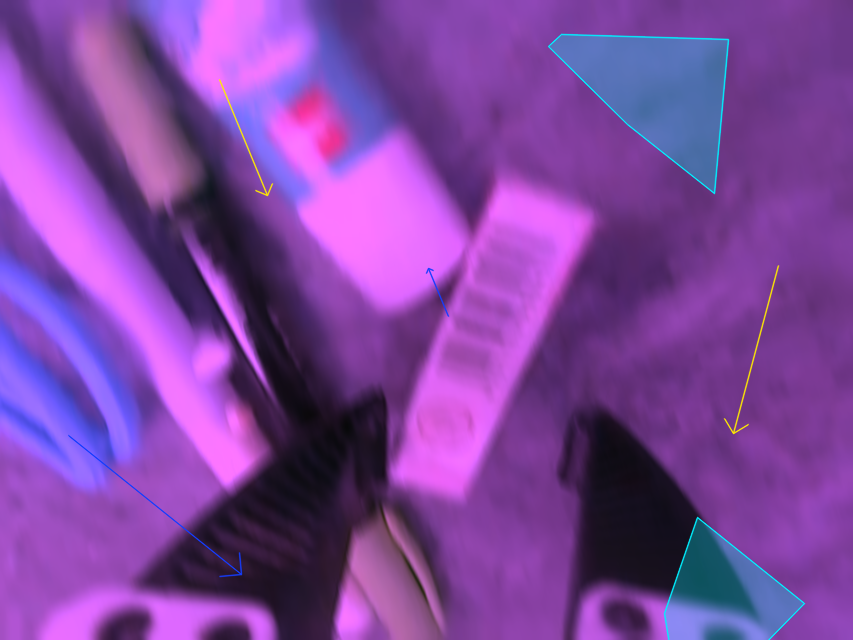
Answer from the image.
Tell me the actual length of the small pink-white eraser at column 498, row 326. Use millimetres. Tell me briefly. Around 61 mm long.
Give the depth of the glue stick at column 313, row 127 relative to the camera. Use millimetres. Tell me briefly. Roughly 84 mm.
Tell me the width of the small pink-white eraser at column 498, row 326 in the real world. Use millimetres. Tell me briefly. roughly 16 mm
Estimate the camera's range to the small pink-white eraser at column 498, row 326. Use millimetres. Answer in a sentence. It's roughly 100 mm from the lens.
